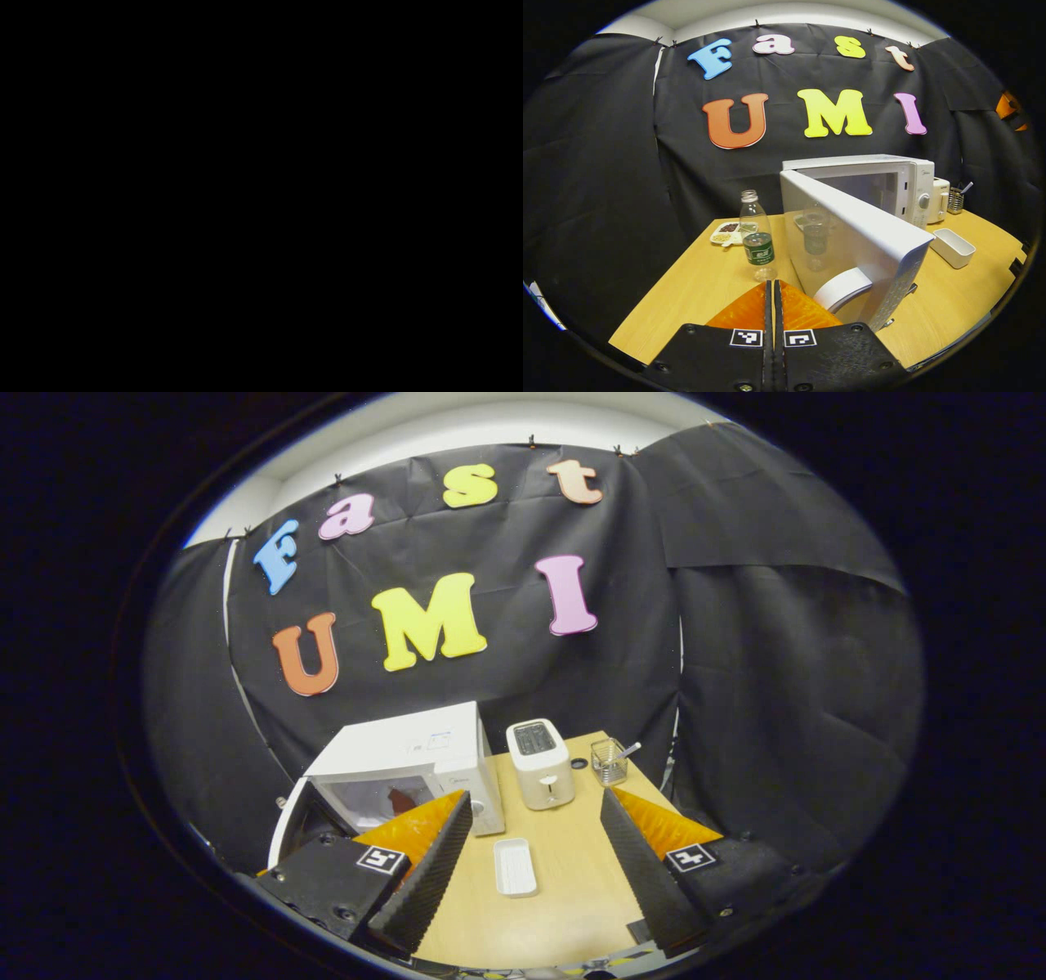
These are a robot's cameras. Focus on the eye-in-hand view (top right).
[request] Does the pale wooden tabletop at (698, 280) lie farther from the camera than the glossy white microwave door at (847, 240)? (yes/no)
[reply] Yes
[request] I need to know: is point (787, 332) over 14 cm from the camera? (yes/no)
[reply] No
[request] ok so point (826, 231) and point (839, 208), which one is further away from the camera in this shot
[reply] Point (826, 231)
[request] which of point (874, 231) and point (668, 304) does the camera see from farther away
[reply] Point (668, 304)
[request] Estimate the true distance between point (668, 304) and the pale wooden tabletop at (698, 280). (Unit: cm)
[reply] 10.7 cm
[request] Is point (714, 234) at less than 30 cm from the camera? (yes/no)
[reply] No
[request] Judging from the image, how far is the glossy white microwave door at (847, 240) from point (874, 231) (cm)?
[reply] 3.0 cm
